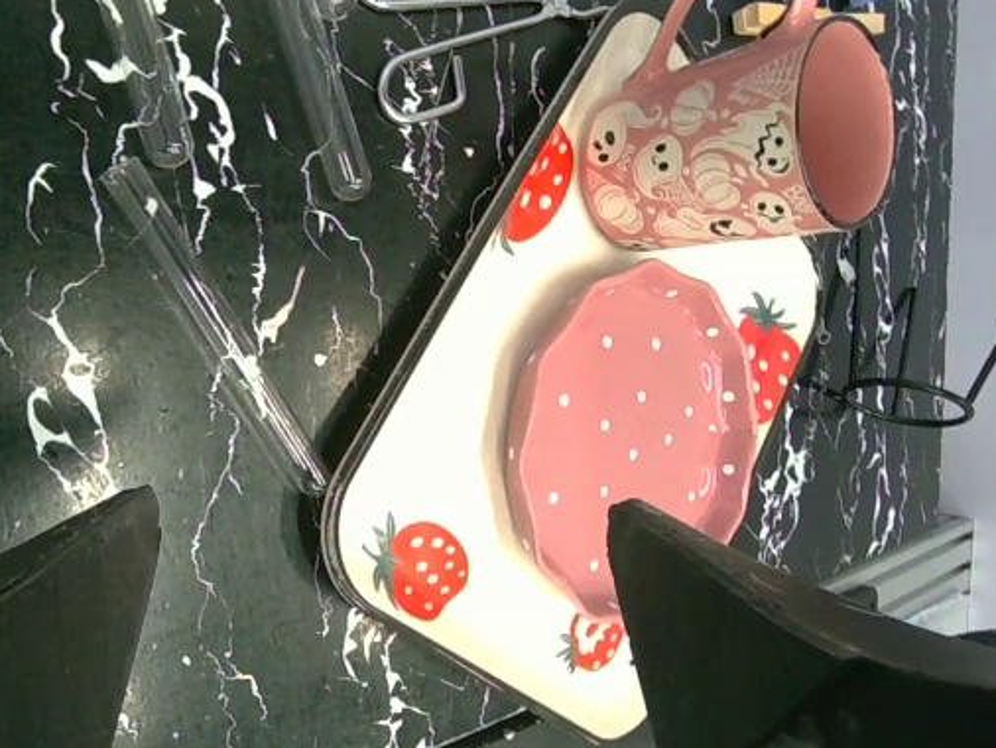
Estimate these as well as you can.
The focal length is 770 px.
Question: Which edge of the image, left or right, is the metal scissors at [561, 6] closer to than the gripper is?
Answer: right

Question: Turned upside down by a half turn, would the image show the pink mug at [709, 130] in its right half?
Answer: no

